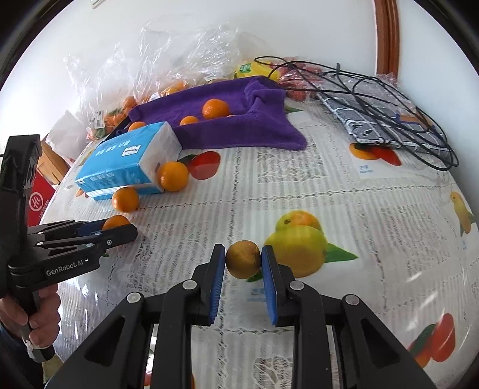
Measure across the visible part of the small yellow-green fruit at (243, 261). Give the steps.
Actual size: about 2.6 cm
Edge pixels: (243, 240), (243, 279)
Size in the image = 279 - 240 = 39 px
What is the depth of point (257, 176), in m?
0.20
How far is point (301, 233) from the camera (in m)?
0.15
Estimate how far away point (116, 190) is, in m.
0.21
